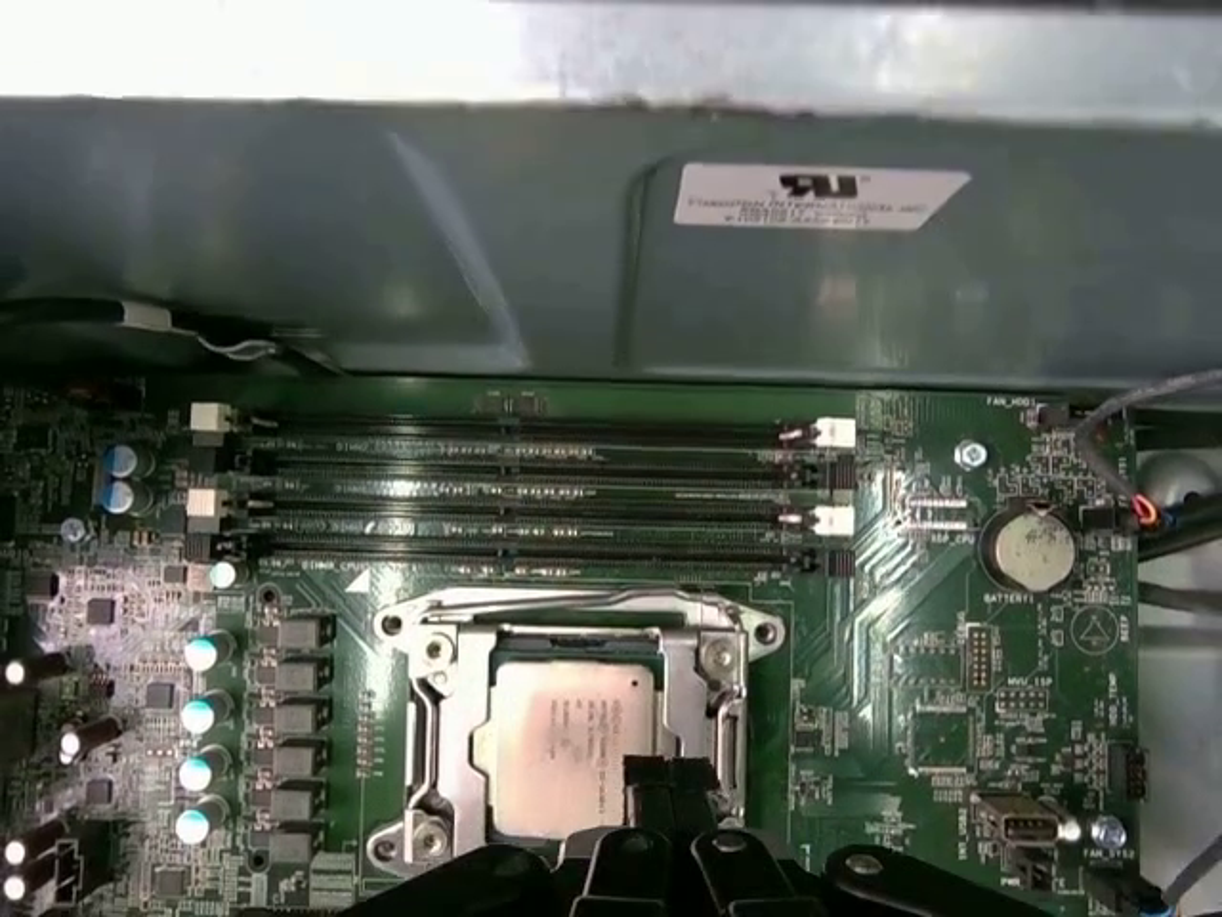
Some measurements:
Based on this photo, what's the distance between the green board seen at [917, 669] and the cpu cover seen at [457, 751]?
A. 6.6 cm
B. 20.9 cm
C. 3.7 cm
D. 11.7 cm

D

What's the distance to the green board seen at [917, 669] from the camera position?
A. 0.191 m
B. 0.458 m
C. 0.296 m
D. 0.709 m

A

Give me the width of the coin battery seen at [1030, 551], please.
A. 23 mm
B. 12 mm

A

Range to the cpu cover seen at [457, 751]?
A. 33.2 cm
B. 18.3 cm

B

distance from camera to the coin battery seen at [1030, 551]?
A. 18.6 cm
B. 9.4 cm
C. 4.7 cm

A

